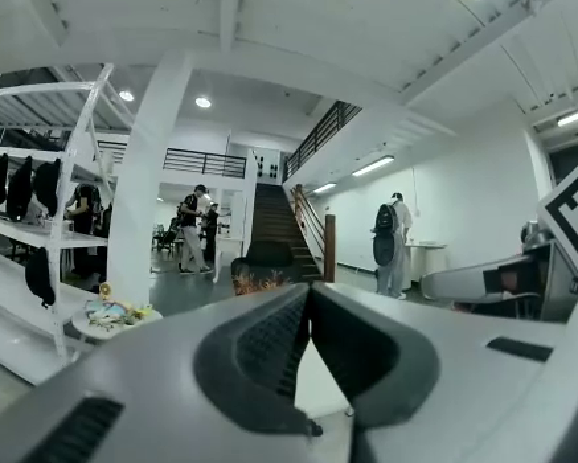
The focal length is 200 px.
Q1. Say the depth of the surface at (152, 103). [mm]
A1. I'd estimate 1112 millimetres.

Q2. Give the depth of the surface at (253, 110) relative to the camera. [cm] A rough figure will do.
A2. It's roughly 589 centimetres from the lens.

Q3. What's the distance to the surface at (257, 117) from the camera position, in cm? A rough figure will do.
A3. About 600 centimetres from the camera.

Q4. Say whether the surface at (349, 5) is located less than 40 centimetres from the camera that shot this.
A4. no

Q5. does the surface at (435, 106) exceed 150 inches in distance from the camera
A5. no

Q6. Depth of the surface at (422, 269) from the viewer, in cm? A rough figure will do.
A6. Around 286 centimetres.

